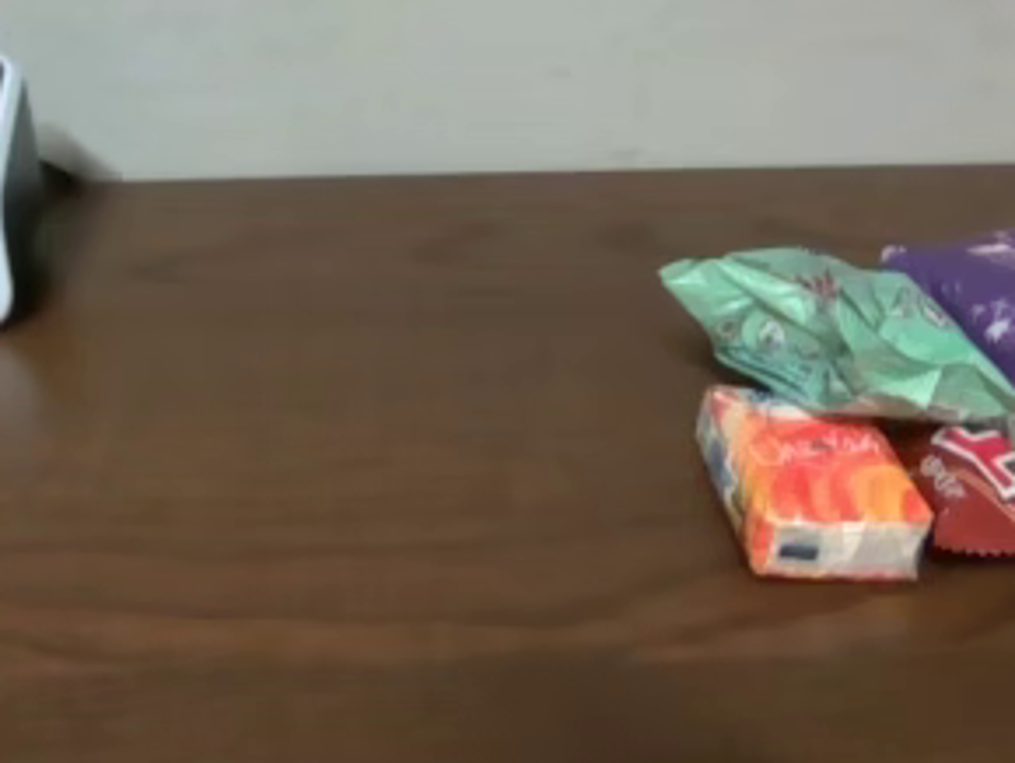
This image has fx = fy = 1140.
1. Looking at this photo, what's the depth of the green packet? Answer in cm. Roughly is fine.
39 cm
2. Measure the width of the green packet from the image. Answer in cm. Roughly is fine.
5 cm
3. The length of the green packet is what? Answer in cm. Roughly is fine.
11 cm
